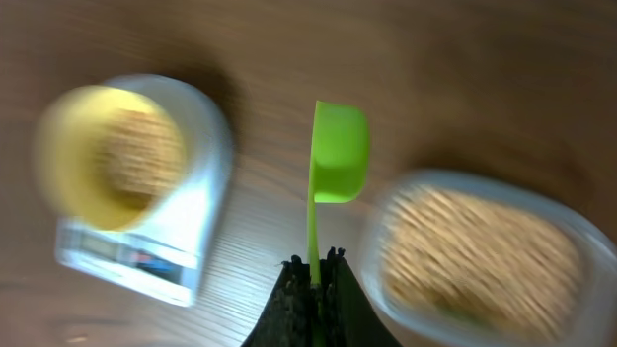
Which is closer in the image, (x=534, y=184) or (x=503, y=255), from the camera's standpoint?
(x=503, y=255)

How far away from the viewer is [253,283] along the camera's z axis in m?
0.34

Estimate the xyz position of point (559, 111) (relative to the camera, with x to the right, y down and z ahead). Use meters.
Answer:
(0.226, -0.056, 0.287)

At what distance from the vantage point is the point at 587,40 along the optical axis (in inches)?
11.09

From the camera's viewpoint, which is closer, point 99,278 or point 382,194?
point 382,194

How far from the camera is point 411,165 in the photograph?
12.11 inches

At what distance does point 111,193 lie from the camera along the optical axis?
30.0 centimetres

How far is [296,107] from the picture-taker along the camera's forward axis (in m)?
0.32

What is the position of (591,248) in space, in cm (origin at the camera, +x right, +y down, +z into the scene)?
(20.1, 5.4, 22.7)

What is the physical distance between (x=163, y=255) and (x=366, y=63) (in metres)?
0.28

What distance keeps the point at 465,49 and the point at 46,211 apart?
0.49 m

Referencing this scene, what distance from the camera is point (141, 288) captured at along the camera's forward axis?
33.8 cm

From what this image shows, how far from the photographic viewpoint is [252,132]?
33.0cm

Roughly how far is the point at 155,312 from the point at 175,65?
0.27 meters

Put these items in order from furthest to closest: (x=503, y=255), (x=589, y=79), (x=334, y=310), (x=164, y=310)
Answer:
(x=164, y=310) > (x=589, y=79) > (x=503, y=255) > (x=334, y=310)

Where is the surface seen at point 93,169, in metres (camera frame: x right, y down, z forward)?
(-0.204, -0.004, 0.299)

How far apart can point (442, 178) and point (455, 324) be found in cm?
11.4

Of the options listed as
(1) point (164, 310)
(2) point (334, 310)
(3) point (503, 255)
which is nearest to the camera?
(2) point (334, 310)

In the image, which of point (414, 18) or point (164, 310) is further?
point (164, 310)

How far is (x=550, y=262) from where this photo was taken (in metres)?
0.24

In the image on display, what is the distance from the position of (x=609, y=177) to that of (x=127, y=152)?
0.44m

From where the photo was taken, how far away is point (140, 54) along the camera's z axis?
347 mm

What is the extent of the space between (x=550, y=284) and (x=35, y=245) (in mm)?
526
